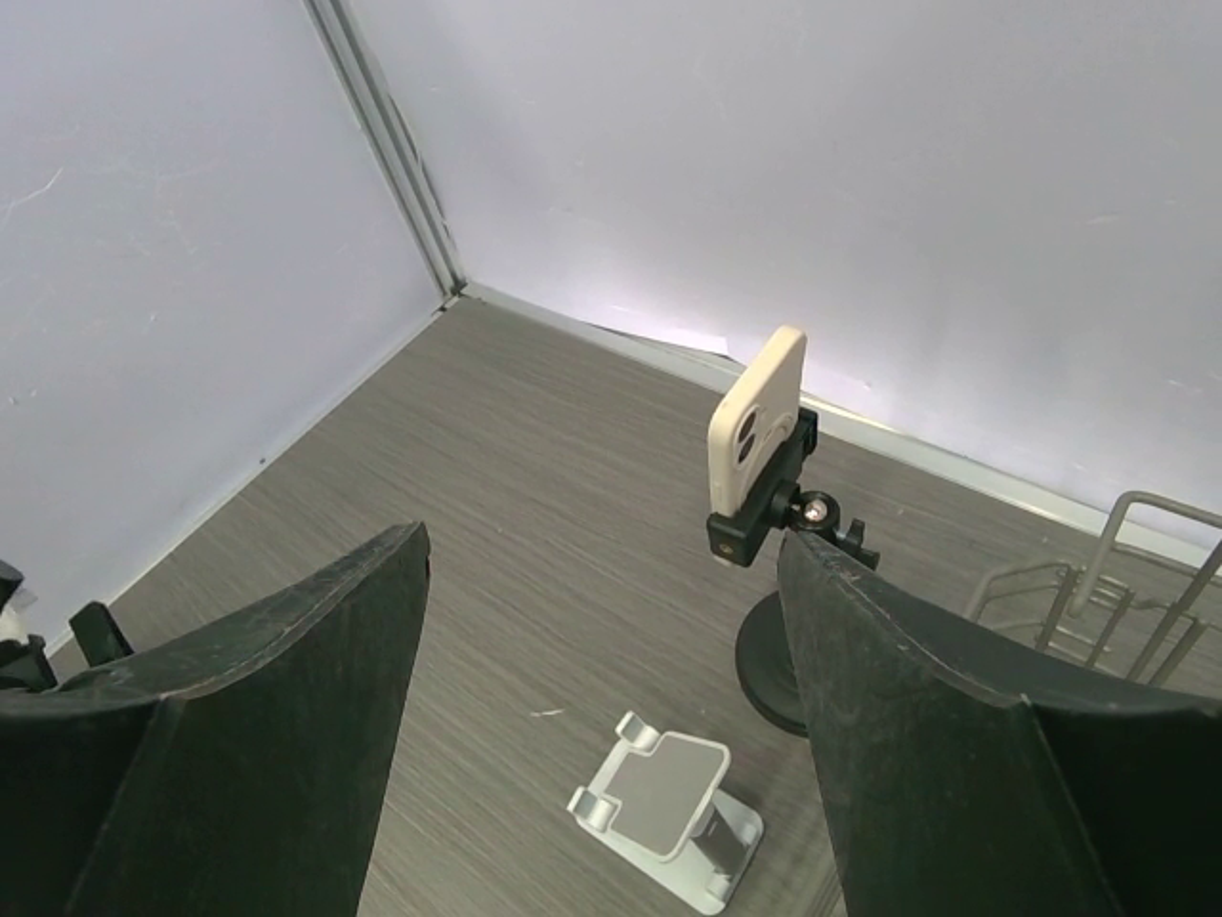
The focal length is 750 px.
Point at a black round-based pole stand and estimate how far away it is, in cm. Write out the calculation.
Position in the image: (760, 650)
Endpoints: (753, 609), (777, 727)
Apparent span = sqrt((777 - 753)^2 + (727 - 609)^2) = 120 px
Real span: about 8.3 cm
Depth = focal length * real span / apparent span = 750 * 8.3 / 120 = 51.9 cm
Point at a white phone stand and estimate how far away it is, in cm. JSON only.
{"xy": [652, 803], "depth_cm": 39.5}
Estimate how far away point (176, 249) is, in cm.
68.9
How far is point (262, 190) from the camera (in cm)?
72.8
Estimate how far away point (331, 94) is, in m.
0.744
